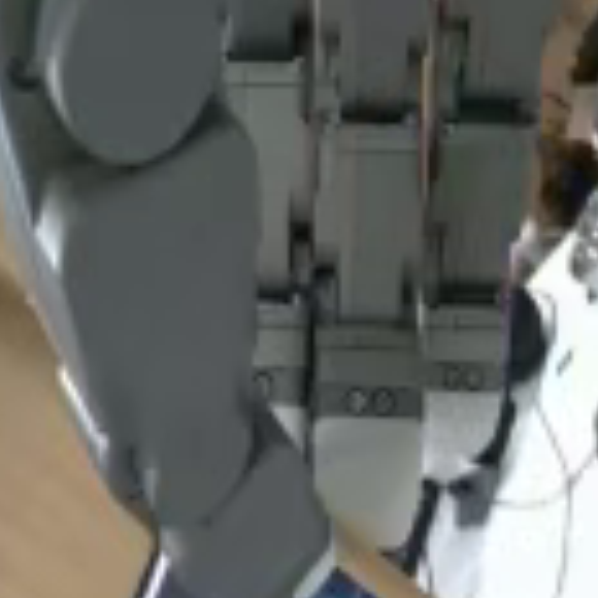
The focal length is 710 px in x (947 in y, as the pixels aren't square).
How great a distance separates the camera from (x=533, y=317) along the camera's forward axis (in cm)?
102.6

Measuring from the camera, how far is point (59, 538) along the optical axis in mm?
2501

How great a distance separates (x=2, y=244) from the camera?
103.17 inches

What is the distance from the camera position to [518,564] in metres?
0.838

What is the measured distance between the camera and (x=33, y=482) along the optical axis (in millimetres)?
2540

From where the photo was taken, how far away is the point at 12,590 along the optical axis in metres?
2.430

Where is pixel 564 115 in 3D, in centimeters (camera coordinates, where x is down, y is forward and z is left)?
(-71.4, 357.1, -137.4)

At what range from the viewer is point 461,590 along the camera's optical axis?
3.212ft

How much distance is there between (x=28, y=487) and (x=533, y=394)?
2.041 meters

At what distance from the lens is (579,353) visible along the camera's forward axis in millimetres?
889

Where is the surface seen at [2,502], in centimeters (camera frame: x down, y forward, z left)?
(53.2, 250.6, 102.4)

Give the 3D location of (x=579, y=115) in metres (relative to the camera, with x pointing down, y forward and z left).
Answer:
(-0.555, 2.772, -1.130)

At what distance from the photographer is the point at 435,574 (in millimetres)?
1101
